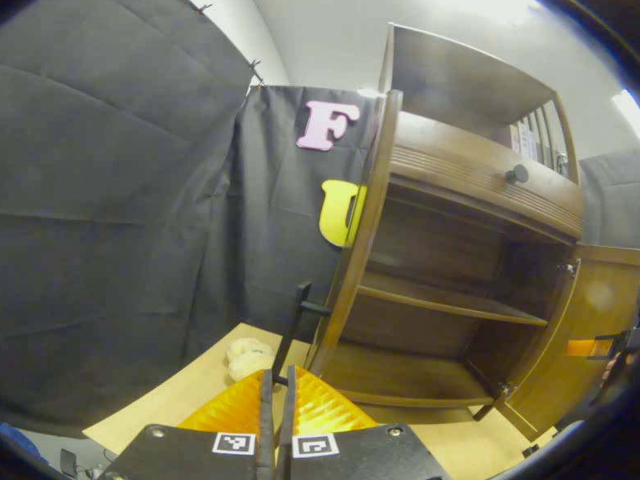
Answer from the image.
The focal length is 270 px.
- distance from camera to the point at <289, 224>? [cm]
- 120.1 centimeters.
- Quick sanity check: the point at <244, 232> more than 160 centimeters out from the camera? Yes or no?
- No.
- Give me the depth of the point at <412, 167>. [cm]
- 42.6 centimeters.
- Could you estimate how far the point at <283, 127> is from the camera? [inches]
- 49.3 inches.
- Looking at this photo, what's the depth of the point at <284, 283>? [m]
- 1.193 meters.
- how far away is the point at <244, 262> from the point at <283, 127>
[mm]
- 822 millimeters.
